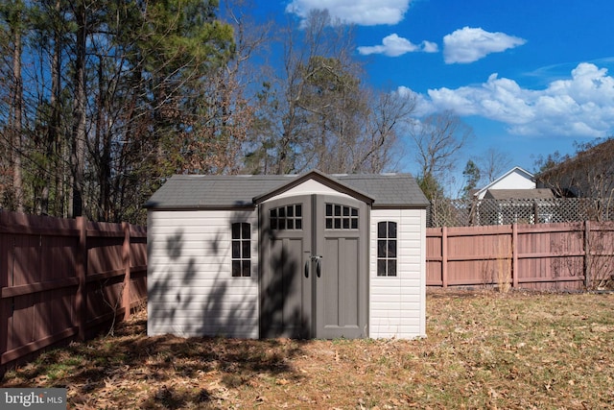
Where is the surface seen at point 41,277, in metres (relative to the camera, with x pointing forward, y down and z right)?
(5.66, 0.91, -3.31)

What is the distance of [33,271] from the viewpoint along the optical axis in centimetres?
545

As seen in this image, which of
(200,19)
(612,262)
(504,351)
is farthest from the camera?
(200,19)

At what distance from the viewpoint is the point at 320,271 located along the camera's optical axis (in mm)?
7047

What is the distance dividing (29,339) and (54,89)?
29.4 feet

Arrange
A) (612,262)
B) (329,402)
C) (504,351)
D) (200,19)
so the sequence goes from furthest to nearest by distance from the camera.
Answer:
(200,19) > (612,262) > (504,351) > (329,402)

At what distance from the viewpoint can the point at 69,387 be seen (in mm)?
4891

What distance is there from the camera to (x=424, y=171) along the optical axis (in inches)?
1126

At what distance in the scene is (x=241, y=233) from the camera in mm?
7320

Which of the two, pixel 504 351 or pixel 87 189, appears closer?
pixel 504 351

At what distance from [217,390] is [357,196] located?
138 inches

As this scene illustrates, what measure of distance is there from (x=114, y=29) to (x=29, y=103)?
9.42 feet

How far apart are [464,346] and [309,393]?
9.41 ft

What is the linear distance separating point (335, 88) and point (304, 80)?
6.21ft

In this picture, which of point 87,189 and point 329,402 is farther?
point 87,189

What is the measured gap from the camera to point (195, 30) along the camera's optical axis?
1384 centimetres

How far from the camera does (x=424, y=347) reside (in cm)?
666

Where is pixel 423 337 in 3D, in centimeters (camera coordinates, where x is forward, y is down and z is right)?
(709, 207, 182)

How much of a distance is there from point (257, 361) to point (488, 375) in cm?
291

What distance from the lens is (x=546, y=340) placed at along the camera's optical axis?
6.84 meters

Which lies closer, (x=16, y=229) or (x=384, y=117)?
(x=16, y=229)

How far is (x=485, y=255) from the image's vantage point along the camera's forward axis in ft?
38.0

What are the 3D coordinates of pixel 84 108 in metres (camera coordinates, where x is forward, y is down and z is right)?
(11.49, -2.45, -5.62)
